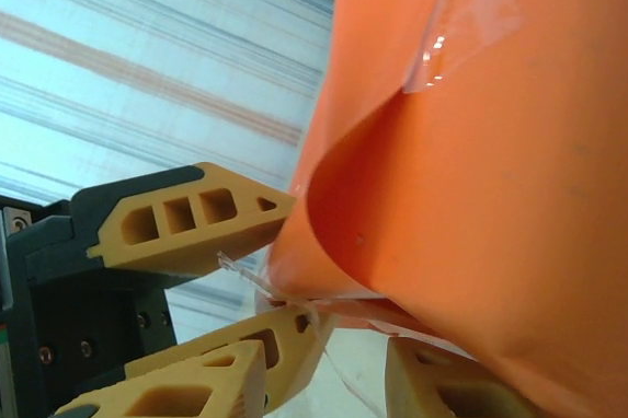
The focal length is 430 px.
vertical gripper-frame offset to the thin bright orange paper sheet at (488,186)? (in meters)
up by 0.051 meters
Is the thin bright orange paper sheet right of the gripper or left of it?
right
